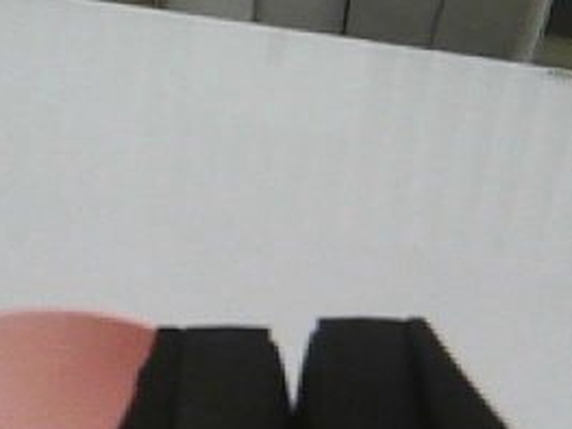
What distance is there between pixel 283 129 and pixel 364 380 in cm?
61.9

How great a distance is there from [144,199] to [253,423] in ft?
1.67

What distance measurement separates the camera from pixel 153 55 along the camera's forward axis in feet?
2.66

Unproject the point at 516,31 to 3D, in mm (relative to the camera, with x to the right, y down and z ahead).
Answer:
(269, -213, 1242)

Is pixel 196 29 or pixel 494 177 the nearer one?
pixel 494 177

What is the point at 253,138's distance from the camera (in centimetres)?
69.9

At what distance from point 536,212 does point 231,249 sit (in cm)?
20.4

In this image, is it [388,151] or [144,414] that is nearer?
[144,414]

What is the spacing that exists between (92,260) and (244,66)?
12.57 inches

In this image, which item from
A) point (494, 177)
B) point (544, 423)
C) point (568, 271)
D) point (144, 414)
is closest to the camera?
point (144, 414)

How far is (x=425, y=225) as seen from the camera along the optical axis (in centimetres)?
62.2

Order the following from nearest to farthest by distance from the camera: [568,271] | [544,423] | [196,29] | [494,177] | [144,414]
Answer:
[144,414], [544,423], [568,271], [494,177], [196,29]

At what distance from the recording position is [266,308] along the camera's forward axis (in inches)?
20.53

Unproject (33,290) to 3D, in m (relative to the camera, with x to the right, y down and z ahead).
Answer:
(-0.118, 0.035, 0.506)

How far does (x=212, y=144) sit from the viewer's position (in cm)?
68.0

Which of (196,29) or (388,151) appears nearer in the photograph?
(388,151)

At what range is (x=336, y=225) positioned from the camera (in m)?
0.61

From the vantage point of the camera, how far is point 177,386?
10.4cm

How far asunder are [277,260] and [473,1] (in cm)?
80.1

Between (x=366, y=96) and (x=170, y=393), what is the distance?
0.70 m

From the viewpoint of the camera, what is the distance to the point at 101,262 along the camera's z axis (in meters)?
0.54

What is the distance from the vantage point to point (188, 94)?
29.65 inches

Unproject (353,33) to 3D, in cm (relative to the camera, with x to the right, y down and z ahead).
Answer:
(8.7, -23.2, 136.5)
